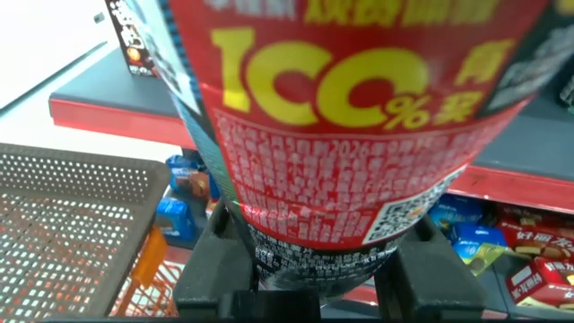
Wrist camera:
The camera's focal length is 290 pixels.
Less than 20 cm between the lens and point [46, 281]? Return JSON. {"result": false}
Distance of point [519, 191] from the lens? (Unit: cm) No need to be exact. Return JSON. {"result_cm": 38}
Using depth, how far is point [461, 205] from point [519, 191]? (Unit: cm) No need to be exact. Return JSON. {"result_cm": 33}
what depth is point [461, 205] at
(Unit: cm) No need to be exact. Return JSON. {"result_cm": 69}
